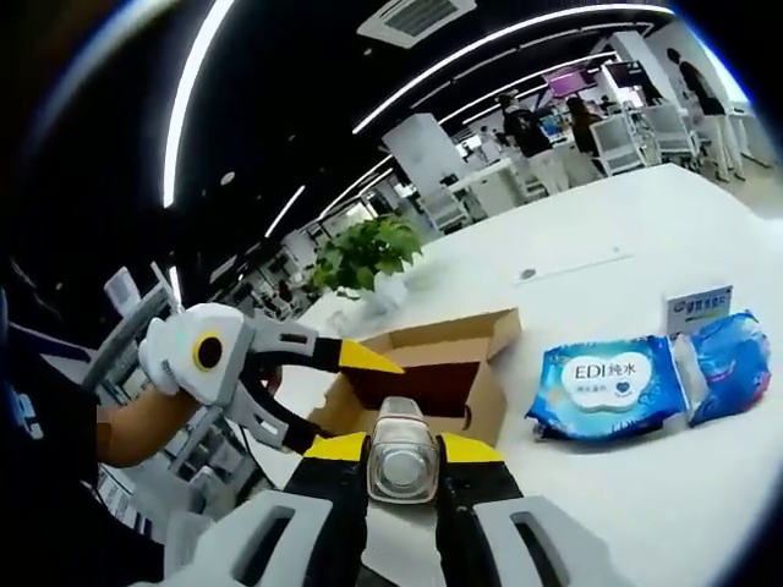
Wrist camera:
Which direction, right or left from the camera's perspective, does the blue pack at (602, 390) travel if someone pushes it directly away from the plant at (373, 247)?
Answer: right
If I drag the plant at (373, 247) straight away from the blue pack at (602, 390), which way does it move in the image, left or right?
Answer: left
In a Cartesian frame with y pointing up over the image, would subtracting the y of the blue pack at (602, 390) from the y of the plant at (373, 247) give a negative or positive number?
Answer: positive
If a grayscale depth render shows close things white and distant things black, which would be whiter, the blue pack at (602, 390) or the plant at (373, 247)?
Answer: the blue pack
